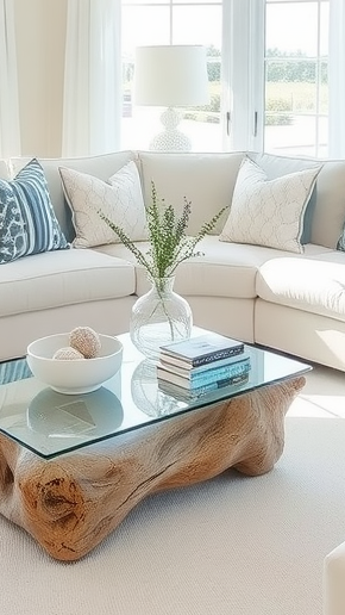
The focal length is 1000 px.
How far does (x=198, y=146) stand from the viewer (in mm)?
6092

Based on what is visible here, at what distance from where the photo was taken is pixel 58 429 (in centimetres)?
278

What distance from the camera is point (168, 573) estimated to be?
9.21 feet

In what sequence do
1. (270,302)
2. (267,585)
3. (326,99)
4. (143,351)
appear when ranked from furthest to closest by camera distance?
(326,99) > (270,302) > (143,351) > (267,585)

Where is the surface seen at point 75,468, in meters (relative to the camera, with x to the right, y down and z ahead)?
(-0.26, 0.43, 2.75)

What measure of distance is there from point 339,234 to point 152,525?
2169 millimetres

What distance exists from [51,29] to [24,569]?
4.07 metres

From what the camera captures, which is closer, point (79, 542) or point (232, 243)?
point (79, 542)

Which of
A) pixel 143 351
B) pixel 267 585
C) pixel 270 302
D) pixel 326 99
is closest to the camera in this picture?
pixel 267 585

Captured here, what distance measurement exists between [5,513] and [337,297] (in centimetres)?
176

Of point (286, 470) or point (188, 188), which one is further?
point (188, 188)

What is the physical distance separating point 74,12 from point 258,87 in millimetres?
1194

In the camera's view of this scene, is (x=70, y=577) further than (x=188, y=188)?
No

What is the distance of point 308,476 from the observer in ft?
11.2

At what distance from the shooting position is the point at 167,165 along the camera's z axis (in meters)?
5.29

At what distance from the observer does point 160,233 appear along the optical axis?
10.7 feet

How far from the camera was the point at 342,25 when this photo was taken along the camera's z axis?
212 inches

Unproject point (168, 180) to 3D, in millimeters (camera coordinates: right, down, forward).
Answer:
(-22, -669, 5241)

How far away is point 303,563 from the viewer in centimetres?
287

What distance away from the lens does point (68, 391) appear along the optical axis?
304 centimetres

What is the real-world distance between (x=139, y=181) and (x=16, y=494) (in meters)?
2.57

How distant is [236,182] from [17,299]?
1.42m

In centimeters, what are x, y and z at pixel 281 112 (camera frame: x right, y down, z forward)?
(65, -115, 586)
